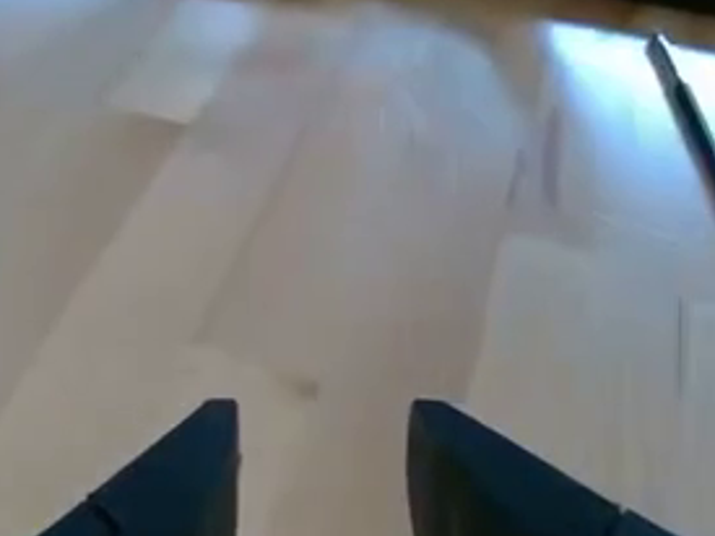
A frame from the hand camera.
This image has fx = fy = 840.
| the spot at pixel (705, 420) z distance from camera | 0.296 meters. |
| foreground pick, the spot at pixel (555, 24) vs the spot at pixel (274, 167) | The spot at pixel (274, 167). |
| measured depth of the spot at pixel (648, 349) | 0.315 meters. |
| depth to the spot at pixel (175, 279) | 0.310 meters. |
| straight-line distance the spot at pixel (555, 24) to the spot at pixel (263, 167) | 0.206 meters. |
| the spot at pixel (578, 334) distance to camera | 0.316 meters. |
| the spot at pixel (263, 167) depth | 0.363 meters. |
